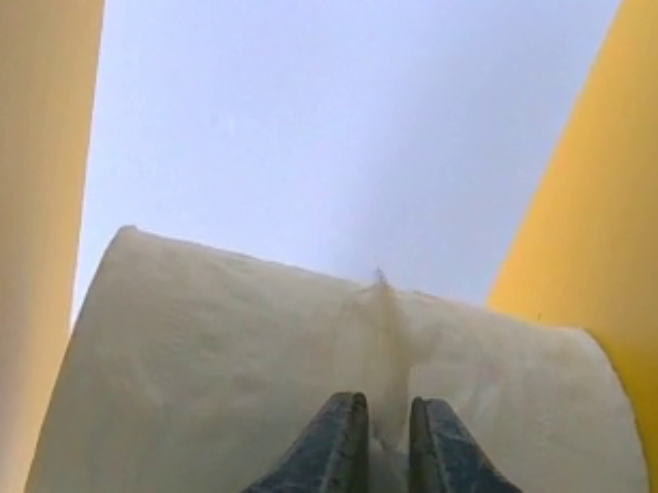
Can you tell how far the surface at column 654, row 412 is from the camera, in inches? 6.5
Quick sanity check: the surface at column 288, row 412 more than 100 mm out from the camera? Yes.
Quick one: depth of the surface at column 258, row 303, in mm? 180
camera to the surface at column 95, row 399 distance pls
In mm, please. 156
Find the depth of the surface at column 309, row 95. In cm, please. 46.4
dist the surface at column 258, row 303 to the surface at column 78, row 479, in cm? 4.9
